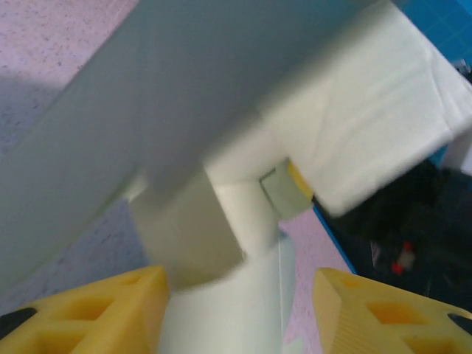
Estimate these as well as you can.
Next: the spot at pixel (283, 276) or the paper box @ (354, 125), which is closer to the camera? the paper box @ (354, 125)
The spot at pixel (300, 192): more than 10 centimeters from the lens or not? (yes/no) yes
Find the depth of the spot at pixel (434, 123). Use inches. about 2.5 inches
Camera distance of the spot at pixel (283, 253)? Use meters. about 0.239 meters
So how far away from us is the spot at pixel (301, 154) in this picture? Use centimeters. about 7.2 centimeters
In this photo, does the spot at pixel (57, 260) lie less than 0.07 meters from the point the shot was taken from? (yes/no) no
